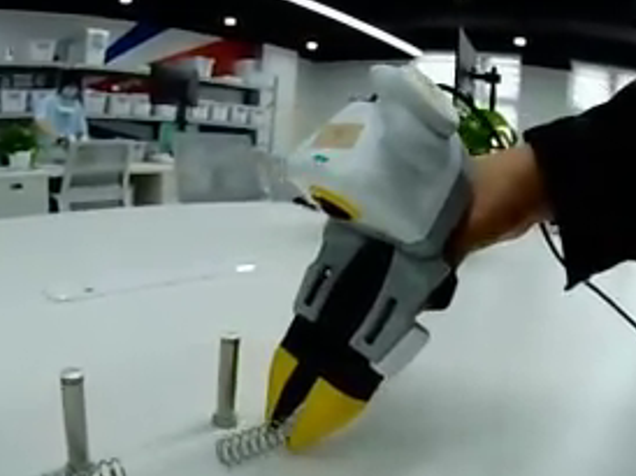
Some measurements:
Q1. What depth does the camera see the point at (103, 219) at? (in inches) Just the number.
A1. 38.4

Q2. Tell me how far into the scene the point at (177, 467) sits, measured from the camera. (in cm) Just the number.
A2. 23.0

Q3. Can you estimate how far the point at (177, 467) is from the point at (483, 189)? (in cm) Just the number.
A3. 22.4

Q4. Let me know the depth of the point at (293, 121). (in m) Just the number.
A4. 6.989

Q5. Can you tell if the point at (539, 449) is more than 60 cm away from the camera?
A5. no

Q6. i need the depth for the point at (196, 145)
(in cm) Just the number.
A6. 243.2

